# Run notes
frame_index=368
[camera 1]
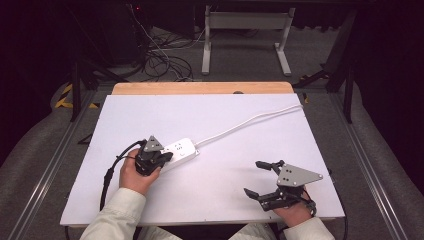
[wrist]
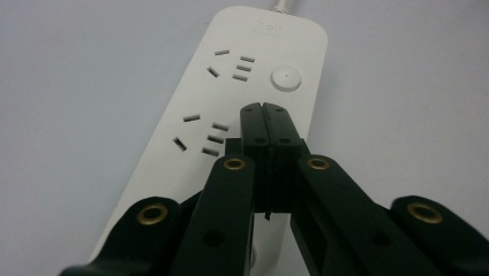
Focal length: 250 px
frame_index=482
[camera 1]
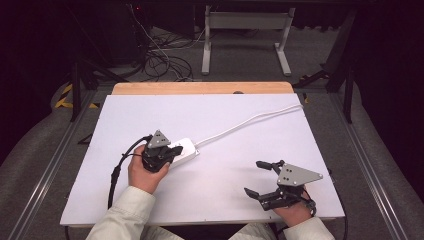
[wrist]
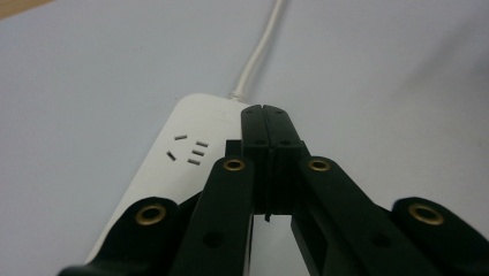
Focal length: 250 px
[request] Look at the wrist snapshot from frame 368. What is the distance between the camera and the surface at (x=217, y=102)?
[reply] 4.9 inches.
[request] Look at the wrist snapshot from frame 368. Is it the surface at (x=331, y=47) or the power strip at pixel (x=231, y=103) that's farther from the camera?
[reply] The surface at (x=331, y=47).
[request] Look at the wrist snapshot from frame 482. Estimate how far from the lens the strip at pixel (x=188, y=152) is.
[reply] 6.0 inches.
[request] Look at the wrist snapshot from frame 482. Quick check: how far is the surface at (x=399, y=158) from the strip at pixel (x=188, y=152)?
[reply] 6.2 inches.
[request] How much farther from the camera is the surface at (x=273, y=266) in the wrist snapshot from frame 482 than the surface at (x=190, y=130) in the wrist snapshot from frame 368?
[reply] 1.2 inches.
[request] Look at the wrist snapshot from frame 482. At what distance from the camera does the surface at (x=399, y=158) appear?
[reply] 7.5 inches.
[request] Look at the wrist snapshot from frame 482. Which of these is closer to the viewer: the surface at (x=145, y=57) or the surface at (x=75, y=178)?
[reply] The surface at (x=75, y=178).
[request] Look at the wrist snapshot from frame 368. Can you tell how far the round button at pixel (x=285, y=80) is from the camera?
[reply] 5.0 inches.
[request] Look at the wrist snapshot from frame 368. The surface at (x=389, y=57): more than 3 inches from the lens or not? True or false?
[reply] True.
